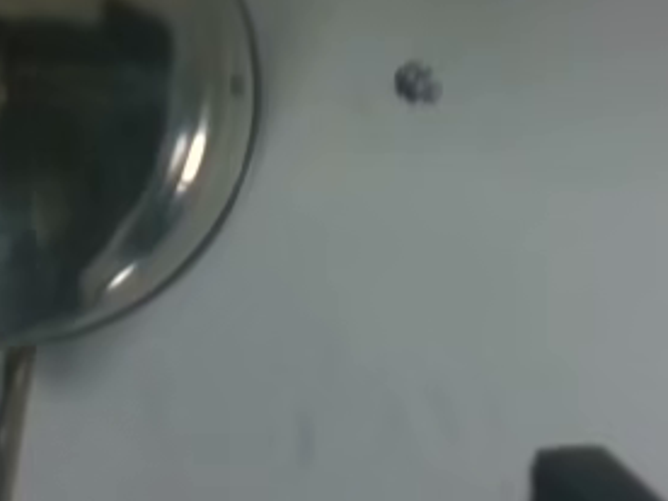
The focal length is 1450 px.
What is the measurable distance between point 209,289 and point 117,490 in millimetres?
43

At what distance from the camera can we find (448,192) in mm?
289

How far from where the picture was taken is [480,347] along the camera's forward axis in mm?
291

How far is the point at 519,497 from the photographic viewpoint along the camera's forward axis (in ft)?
0.964

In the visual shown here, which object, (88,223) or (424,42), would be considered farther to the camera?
(424,42)

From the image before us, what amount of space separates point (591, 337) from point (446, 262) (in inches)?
1.25

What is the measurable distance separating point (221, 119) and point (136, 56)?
2.2cm

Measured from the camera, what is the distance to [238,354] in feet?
0.938

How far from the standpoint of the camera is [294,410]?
288 millimetres

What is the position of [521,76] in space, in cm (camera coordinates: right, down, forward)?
(3.7, -3.4, 28.9)

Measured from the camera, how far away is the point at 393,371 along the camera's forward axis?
290 millimetres

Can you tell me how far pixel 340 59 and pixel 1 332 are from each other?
0.381 ft

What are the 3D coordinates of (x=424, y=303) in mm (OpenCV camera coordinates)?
(18, 10, 290)

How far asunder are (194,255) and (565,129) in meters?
0.077

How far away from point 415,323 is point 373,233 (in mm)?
19

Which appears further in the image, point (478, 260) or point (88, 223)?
point (478, 260)

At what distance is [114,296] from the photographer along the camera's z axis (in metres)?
0.198

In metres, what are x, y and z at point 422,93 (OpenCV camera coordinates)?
(0.017, -0.031, 0.287)

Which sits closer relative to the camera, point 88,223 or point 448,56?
point 88,223

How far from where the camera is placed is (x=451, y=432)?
292 millimetres

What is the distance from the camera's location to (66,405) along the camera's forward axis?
0.282 m
